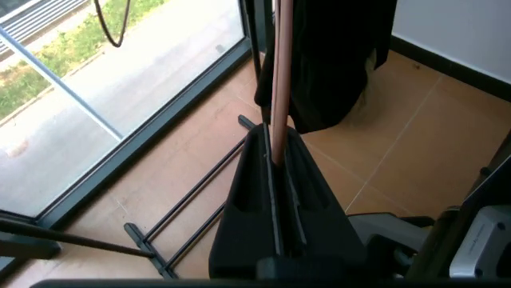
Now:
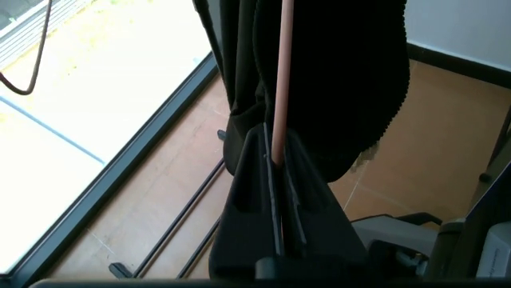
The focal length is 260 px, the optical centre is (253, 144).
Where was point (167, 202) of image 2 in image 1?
[183, 175]
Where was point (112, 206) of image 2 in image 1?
[132, 172]
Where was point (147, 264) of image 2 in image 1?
[158, 228]
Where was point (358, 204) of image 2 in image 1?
[364, 201]
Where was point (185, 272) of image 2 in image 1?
[192, 241]
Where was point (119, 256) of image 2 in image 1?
[134, 217]
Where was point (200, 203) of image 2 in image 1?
[214, 181]
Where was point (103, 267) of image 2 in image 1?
[118, 225]
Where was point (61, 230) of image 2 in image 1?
[85, 186]
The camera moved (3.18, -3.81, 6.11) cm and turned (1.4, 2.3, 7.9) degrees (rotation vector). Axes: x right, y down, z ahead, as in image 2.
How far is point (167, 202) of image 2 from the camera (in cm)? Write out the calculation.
Match in image 1: (183, 175)
Lens distortion: small
With the camera's turn undone = (183, 175) rotated by (-1.4, -2.3, -7.9) degrees = (177, 192)
Disparity in x = 177 − 167 = 10 px
Pixels from centre = 177 − 253 = -76 px
Depth = (focal length × move right − pixels from centre × move ahead) ÷ disparity = (260 × 3.18 − (-76) × 6.11) ÷ 10 = (826.8 − (-464.36)) ÷ 10 = 1291.16 ÷ 10 = 129.1 cm
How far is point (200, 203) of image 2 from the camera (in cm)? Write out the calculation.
Match in image 1: (214, 181)
Lens distortion: small
With the camera's turn undone = (214, 181) rotated by (-1.4, -2.3, -7.9) degrees = (209, 194)
Disparity in x = 209 − 200 = 9 px, too small to triangulate
Estimated depth ≈ 125.6 cm
